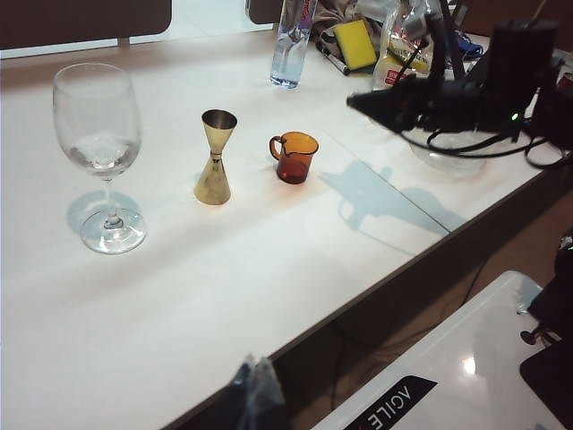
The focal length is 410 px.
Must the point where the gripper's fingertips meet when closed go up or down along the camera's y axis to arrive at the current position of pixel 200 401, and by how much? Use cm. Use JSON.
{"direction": "down", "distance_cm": 13.8}

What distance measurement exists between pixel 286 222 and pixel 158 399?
0.278m

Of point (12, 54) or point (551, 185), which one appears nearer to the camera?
point (12, 54)

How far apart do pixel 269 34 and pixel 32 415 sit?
0.939 m

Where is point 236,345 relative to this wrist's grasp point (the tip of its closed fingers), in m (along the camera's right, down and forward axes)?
(-0.052, 0.099, 0.338)

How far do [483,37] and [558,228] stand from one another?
0.870m

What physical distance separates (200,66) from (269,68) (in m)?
0.149

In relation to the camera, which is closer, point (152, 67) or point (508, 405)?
point (508, 405)

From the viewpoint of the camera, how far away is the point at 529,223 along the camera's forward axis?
170.2 cm

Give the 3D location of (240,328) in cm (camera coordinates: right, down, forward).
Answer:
(-5.9, 12.3, 44.7)

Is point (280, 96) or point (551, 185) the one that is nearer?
point (280, 96)

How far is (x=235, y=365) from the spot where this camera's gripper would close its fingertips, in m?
0.346

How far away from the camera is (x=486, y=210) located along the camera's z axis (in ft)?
2.289

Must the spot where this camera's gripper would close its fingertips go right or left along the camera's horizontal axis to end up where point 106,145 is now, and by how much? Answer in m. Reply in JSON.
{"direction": "left", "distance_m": 0.168}

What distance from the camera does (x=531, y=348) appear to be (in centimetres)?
51.7

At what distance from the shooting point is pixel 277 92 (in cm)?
83.1

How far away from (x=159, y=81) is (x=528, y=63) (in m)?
0.620

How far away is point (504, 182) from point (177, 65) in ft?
2.223

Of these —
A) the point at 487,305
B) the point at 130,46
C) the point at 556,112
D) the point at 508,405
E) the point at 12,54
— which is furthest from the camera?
the point at 130,46

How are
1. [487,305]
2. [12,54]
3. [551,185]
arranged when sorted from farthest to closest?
[551,185]
[12,54]
[487,305]

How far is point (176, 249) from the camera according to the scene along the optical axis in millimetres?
505

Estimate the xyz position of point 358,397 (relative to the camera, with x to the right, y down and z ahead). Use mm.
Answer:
(68, 192, 432)

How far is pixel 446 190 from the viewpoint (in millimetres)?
709

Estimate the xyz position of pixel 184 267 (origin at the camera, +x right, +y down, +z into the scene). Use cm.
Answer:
(-13.1, 6.2, 48.8)

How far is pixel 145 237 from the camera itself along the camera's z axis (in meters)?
0.508

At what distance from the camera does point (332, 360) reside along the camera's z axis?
1093 mm

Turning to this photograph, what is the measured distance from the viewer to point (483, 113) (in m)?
0.448
